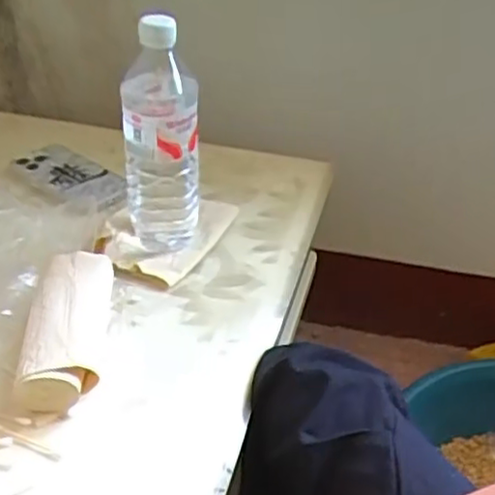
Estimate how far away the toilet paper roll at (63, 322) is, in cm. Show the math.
Edges: (82, 251), (50, 413)
Physical size ~ 13.5 cm
Size in pixels = sqrt((82 - 50)**2 + (413 - 251)**2) = 165 px
Focal length ~ 690 px
Depth = focal length * physical size / size in pixels = 690 * 13.5 / 165 = 56.5 cm
